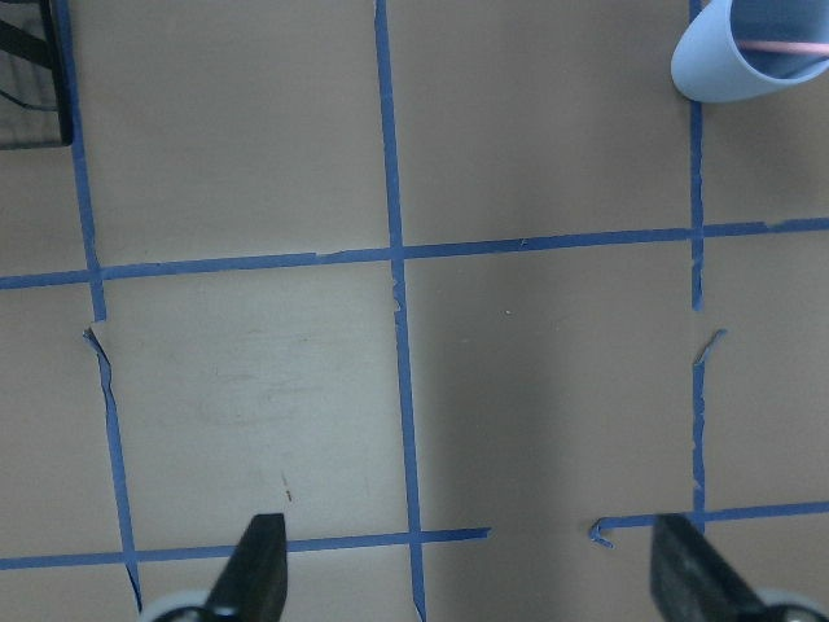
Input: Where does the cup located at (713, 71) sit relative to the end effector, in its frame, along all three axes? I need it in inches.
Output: 7.2 inches right, 7.5 inches up and 10.4 inches forward
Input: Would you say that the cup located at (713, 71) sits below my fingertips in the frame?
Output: no
